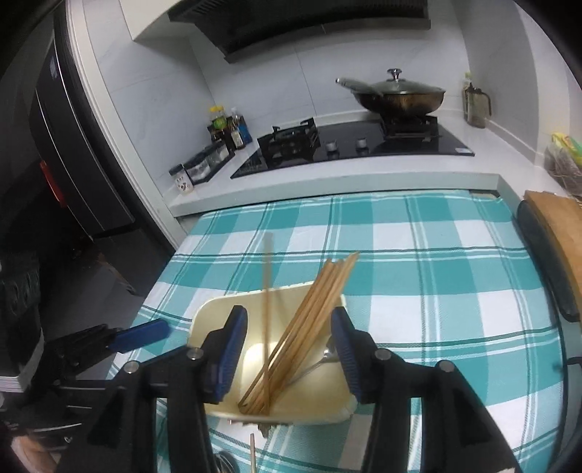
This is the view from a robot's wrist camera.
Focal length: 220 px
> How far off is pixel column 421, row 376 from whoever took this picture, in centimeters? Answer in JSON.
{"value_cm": 6.8}
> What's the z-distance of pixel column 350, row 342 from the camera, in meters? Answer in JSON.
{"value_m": 0.094}
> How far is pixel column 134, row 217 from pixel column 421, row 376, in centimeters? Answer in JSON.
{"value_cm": 97.3}
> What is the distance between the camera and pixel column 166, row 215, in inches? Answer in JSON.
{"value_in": 28.2}
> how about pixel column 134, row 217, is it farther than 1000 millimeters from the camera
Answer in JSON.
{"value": false}
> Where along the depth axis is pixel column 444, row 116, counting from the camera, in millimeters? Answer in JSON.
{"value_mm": 679}
